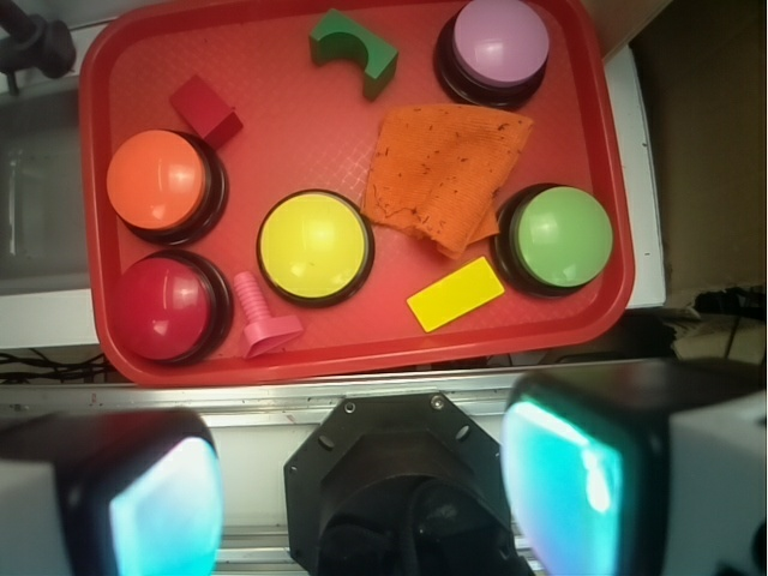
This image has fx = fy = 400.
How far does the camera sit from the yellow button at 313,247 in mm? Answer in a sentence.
The camera's distance to the yellow button at 313,247 comes out to 271 millimetres.
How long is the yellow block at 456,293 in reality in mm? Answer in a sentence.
The true length of the yellow block at 456,293, not its pixel size, is 65 millimetres.
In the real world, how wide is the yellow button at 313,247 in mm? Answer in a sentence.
A grasp on the yellow button at 313,247 requires a jaw opening of about 82 millimetres.
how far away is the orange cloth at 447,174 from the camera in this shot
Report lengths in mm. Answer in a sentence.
The z-distance from the camera to the orange cloth at 447,174 is 272 millimetres.
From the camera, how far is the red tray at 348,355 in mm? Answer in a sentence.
The distance from the camera to the red tray at 348,355 is 290 millimetres.
